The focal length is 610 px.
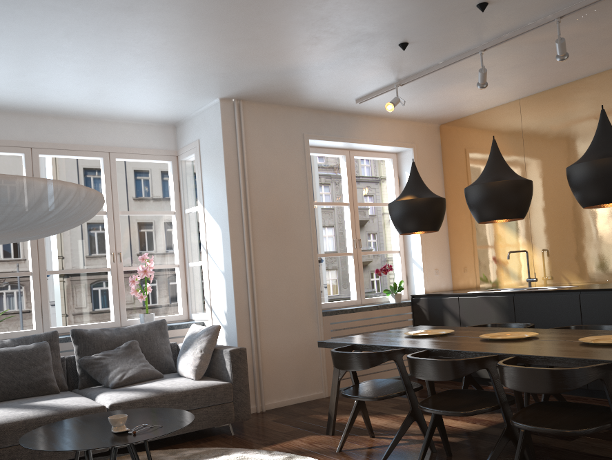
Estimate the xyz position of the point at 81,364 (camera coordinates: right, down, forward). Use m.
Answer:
(-1.74, 1.04, 4.64)

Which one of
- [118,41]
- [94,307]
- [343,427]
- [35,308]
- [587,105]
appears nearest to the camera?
[118,41]

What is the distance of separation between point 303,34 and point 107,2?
1.30 metres

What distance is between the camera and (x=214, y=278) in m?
5.61

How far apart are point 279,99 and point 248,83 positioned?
21.4 inches

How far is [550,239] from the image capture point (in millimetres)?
5991

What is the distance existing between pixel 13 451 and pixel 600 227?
5.07m

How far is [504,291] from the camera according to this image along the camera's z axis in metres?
5.58

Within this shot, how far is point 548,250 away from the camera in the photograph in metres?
6.02

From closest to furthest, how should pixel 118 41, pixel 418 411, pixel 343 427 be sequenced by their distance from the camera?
pixel 418 411
pixel 118 41
pixel 343 427

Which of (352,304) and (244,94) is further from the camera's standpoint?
(352,304)

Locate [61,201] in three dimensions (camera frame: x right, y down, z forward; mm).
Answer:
(-1072, -125, 2665)

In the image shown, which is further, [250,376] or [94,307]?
[94,307]

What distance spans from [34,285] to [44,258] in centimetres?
25

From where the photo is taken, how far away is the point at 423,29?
4288 mm

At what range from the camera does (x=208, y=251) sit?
5700mm

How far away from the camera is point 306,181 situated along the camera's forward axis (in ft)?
19.4

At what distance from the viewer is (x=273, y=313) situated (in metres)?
5.53

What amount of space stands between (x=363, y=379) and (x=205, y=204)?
2.33 meters

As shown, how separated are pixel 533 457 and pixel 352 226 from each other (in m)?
3.65

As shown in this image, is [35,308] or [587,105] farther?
[587,105]

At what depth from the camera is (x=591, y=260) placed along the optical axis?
566 cm

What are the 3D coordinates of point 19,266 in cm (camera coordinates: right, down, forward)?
(-2537, 327, 5355)
